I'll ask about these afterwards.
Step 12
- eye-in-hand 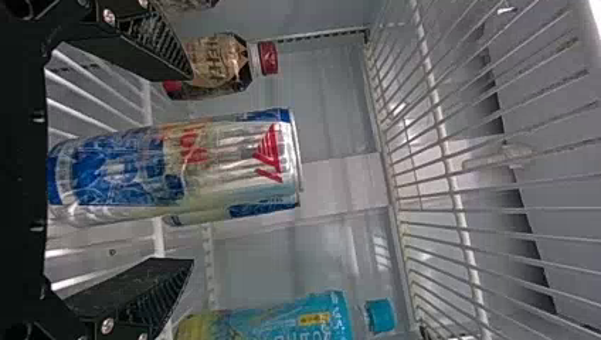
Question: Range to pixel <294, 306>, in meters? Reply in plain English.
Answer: 0.293 meters, roughly.

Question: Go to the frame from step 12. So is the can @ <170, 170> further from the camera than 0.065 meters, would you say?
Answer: yes

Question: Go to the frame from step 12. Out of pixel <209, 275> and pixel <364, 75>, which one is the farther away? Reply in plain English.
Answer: That would be pixel <364, 75>.

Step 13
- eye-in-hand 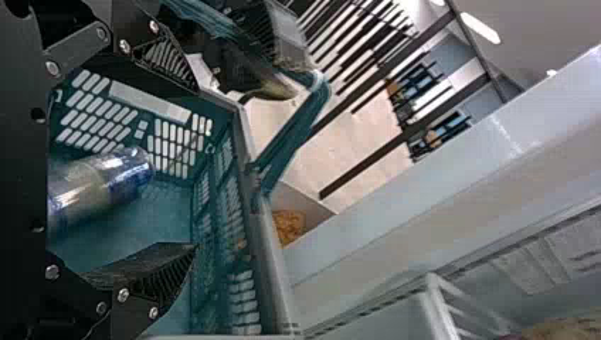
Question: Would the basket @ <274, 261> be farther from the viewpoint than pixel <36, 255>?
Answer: yes

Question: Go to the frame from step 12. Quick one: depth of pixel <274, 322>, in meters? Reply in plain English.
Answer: 0.280 meters from the camera.

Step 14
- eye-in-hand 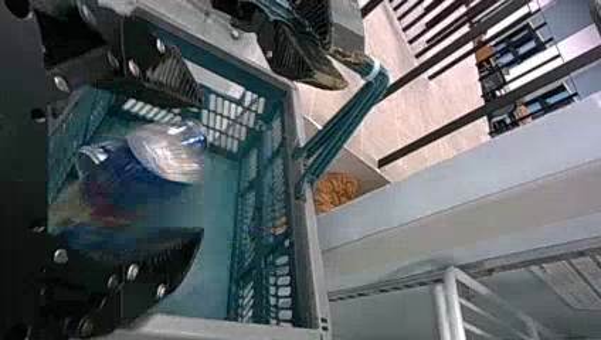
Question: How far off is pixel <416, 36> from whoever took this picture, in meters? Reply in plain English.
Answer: That's 2.845 meters.

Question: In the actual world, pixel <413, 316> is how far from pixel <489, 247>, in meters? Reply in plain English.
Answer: roughly 0.179 meters

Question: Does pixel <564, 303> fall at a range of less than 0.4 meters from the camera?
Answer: yes

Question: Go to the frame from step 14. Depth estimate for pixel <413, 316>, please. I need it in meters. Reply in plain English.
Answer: I'd say 0.356 meters.

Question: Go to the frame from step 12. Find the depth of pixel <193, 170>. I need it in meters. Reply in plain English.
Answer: The camera is 0.158 meters from pixel <193, 170>.

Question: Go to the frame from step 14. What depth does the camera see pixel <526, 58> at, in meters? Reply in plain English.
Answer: Roughly 3.578 meters from the viewpoint.

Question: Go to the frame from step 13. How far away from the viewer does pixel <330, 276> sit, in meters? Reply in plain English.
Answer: 0.244 meters from the camera.

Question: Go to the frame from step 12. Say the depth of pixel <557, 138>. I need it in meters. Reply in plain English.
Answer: Maybe 0.390 meters.

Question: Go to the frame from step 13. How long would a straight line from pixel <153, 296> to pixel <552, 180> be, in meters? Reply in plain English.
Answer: 0.232 meters

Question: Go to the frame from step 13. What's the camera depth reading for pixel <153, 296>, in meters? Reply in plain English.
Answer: Pixel <153, 296> sits about 0.132 meters away.

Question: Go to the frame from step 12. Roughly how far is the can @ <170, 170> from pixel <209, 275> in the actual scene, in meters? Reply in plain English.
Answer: It's about 0.317 meters.

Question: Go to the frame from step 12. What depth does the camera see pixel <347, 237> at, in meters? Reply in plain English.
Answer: 0.472 meters from the camera.

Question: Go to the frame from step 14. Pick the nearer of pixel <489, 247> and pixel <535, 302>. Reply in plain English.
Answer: Pixel <489, 247> is closer to the camera.

